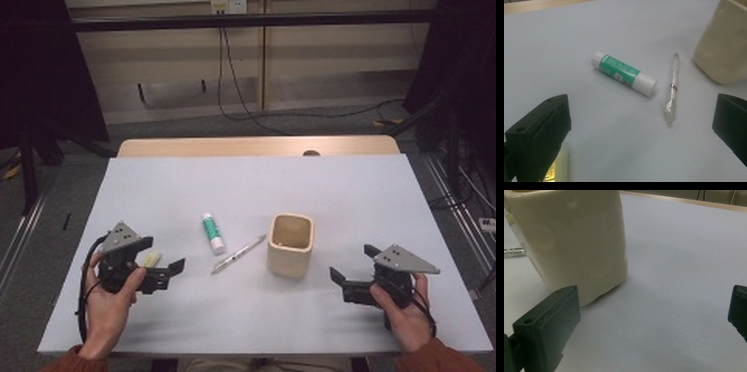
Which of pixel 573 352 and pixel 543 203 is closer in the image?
pixel 543 203

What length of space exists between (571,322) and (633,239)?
211 mm

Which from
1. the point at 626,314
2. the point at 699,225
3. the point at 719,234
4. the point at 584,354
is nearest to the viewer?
the point at 584,354

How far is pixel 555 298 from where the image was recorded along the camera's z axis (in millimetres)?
75

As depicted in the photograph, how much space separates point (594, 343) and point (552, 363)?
80mm

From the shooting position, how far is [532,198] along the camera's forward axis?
0.323 ft

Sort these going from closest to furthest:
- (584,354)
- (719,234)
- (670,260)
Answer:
(584,354)
(670,260)
(719,234)

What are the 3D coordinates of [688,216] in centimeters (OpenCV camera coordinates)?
(12.4, -12.7, 31.7)

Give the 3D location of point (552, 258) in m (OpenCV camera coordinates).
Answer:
(-0.053, -0.016, 0.124)

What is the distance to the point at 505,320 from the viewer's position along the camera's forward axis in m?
0.169

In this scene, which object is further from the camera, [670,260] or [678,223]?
[678,223]

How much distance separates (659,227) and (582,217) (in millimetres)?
203

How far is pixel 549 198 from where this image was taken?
101 millimetres

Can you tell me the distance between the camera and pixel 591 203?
118 mm

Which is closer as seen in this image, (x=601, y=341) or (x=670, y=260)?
(x=601, y=341)

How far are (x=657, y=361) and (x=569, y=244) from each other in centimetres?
10.9

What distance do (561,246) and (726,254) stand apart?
0.679 feet

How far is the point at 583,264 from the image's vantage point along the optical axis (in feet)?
0.451

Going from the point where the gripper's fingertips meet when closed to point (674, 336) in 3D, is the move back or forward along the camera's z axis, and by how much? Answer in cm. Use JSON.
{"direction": "forward", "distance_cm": 2.6}

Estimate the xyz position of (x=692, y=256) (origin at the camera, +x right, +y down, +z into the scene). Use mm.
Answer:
(91, -33, 219)

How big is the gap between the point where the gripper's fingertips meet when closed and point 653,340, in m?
0.051

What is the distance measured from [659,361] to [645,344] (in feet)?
0.057

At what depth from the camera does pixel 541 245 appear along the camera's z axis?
0.382 feet

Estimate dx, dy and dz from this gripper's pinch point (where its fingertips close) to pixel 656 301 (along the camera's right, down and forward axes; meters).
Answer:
(0.014, 0.014, 0.057)

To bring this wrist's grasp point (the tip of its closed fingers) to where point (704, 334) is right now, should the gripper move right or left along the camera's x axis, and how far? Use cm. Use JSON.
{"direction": "right", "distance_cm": 4.9}

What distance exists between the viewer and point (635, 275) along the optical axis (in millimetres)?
202

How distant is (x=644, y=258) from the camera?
0.226 meters
